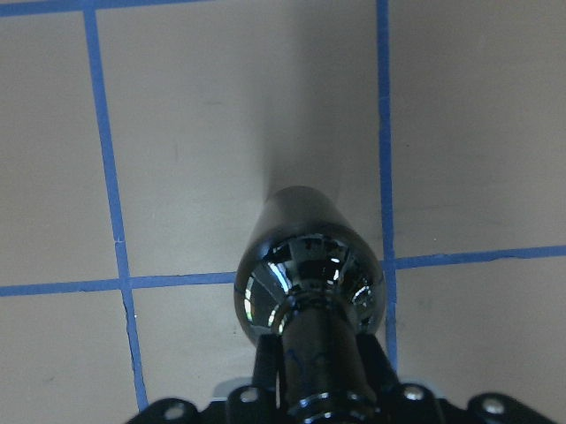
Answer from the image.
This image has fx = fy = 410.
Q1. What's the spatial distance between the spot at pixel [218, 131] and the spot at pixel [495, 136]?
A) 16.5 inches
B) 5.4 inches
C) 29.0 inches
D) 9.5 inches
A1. D

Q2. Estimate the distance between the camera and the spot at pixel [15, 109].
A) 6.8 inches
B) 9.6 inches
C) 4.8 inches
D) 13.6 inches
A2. D

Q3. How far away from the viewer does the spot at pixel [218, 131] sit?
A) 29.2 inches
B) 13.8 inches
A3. B

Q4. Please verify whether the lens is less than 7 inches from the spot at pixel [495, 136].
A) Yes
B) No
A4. B

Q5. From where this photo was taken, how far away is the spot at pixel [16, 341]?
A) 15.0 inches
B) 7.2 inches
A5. A

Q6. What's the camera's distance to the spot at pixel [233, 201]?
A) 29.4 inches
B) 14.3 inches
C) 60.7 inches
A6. B

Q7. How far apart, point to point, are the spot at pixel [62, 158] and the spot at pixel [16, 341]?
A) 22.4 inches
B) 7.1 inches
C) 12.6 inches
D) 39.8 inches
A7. B

